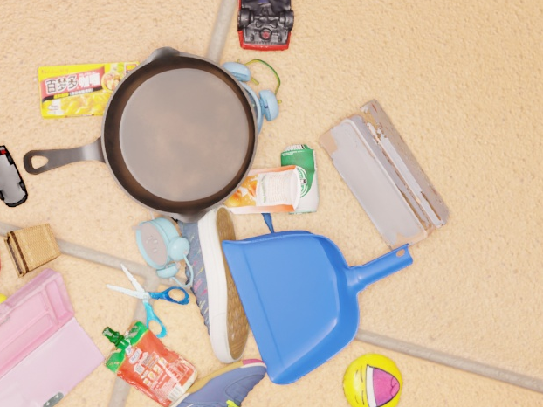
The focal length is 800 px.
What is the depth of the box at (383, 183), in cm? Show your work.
Edge pixels: (346, 117), (426, 237)
True size: about 21.7 cm
Apparent size = sqrt((426 - 346)^2 + (237 - 117)^2) = 144 px
Depth = focal length * true size / apparent size = 800 * 21.7 / 144 = 120.6 cm
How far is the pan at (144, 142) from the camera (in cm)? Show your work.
Edge pixels: (29, 150), (214, 206)
True size: about 28.2 cm
Apparent size = sqrt((214 - 29)^2 + (206 - 150)^2) = 193 px
Depth = focal length * true size / apparent size = 800 * 28.2 / 193 = 116.9 cm
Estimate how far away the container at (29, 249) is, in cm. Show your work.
Edge pixels: (11, 255), (55, 237)
True size: about 6.9 cm
Apparent size = sqrt((55 - 11)^2 + (255 - 237)^2) = 48 px
Depth = focal length * true size / apparent size = 800 * 6.9 / 48 = 115.0 cm
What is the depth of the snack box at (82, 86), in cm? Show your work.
Edge pixels: (38, 70), (138, 64)
True size: about 15.2 cm
Apparent size = sqrt((138 - 38)^2 + (70 - 64)^2) = 100 px
Depth = focal length * true size / apparent size = 800 * 15.2 / 100 = 121.6 cm
